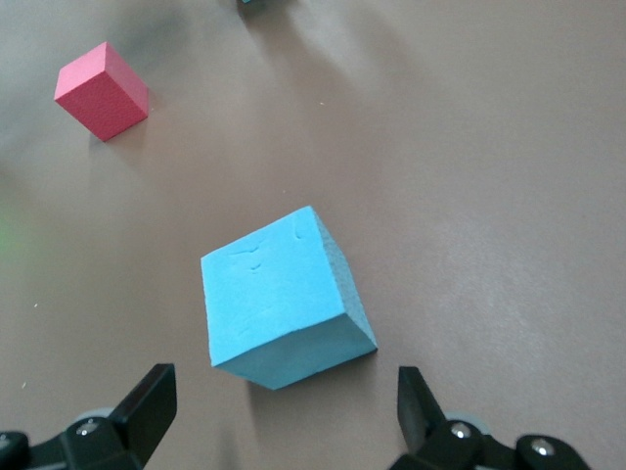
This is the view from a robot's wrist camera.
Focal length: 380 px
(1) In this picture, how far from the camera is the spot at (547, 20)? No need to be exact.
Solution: 27 cm
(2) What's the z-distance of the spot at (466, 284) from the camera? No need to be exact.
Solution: 20 cm
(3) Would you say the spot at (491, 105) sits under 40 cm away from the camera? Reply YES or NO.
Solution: YES
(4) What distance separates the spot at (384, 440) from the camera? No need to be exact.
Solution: 18 cm
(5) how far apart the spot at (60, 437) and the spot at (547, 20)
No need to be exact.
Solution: 36 cm
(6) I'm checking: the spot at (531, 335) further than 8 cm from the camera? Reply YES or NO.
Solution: YES
